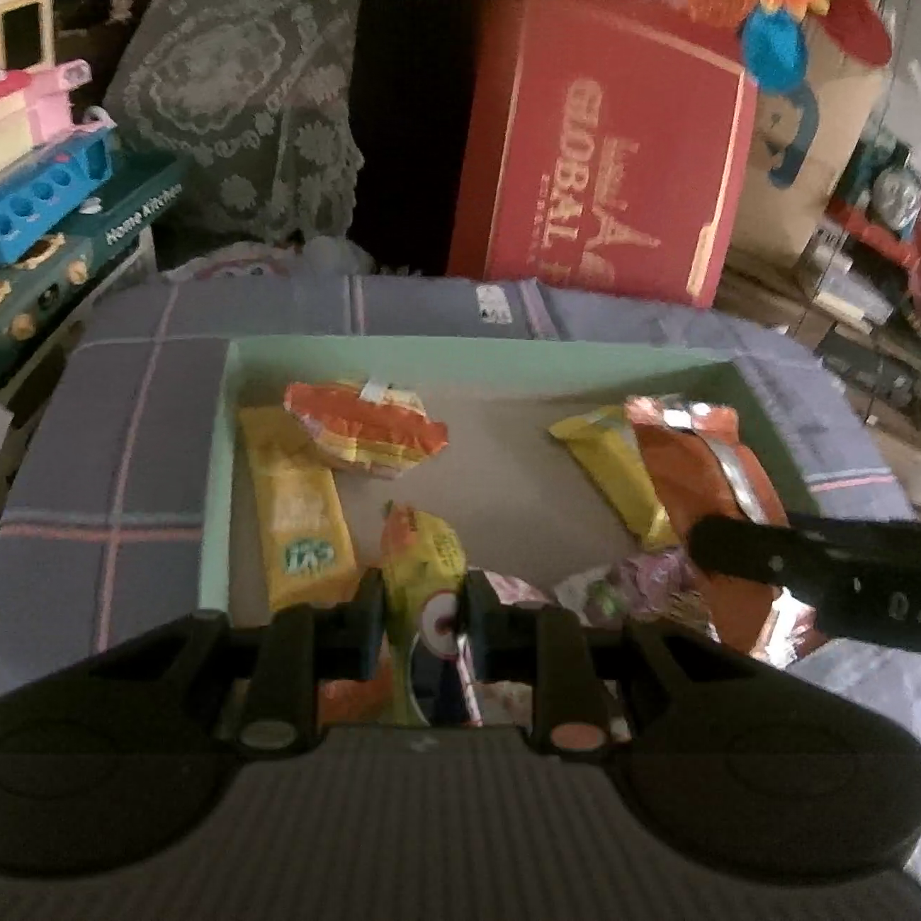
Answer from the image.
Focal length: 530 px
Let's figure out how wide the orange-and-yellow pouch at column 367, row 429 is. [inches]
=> 1.8 inches.
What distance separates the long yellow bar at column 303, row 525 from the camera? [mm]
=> 276 millimetres.
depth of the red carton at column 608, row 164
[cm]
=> 48.9 centimetres.
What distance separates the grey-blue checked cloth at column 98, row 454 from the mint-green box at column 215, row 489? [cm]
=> 12.6 centimetres.
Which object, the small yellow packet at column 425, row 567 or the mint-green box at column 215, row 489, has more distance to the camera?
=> The mint-green box.
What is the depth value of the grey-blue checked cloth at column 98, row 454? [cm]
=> 29.9 centimetres.
